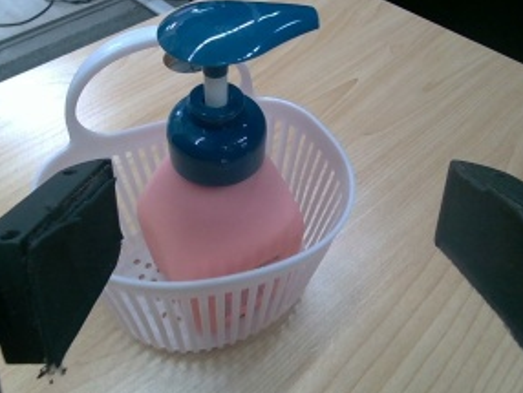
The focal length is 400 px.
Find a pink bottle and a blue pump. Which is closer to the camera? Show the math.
Pink bottle: at (220, 223), depth: about 15.7 cm
Blue pump: at (238, 30), depth: about 11.5 cm
Compare the depths: 11.5 < 15.7
Closer to the camera: blue pump
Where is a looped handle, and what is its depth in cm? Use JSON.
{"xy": [88, 74], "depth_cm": 16.3}
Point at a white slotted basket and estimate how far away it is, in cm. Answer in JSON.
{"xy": [233, 278], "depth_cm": 14.8}
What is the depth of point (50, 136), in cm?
32.1
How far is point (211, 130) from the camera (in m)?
0.14
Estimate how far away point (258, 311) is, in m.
0.19
